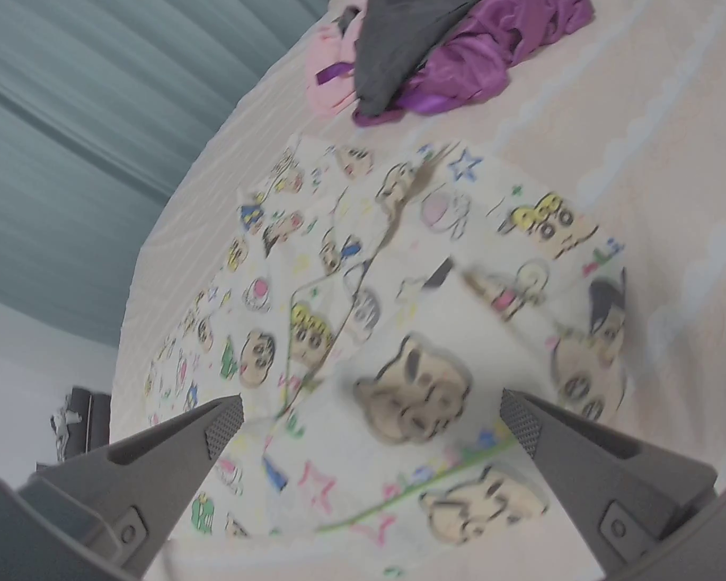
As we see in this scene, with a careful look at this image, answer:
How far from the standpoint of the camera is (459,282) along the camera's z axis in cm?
12.6

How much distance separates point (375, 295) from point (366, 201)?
76 mm

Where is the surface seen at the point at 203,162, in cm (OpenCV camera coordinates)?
(-57.2, -44.4, 82.9)

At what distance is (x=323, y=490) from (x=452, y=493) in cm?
7.3

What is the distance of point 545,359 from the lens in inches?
3.95

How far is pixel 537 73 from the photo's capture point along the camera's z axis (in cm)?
16.1

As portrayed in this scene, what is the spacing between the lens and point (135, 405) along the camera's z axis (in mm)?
475

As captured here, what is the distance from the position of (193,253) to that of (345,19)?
1.630 feet

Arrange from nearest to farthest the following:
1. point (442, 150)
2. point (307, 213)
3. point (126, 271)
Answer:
point (442, 150) < point (307, 213) < point (126, 271)

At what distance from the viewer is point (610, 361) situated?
9.1 centimetres

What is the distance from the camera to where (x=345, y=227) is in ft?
0.722

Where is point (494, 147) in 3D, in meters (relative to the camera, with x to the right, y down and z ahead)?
(0.095, -0.101, 0.169)

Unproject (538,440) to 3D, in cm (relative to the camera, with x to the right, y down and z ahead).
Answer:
(5.1, 4.6, 6.8)

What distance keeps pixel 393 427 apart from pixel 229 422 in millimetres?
74

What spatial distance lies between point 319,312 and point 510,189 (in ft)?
0.524

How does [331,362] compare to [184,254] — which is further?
[184,254]

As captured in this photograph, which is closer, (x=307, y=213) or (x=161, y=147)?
(x=307, y=213)

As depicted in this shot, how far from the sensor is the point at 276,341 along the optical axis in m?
0.226

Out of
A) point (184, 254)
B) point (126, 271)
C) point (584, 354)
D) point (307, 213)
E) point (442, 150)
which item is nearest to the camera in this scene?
point (584, 354)

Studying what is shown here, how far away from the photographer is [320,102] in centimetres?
33.7

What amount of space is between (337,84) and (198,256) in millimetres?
384

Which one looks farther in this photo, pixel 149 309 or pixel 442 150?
pixel 149 309

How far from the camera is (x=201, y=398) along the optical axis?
11.14 inches
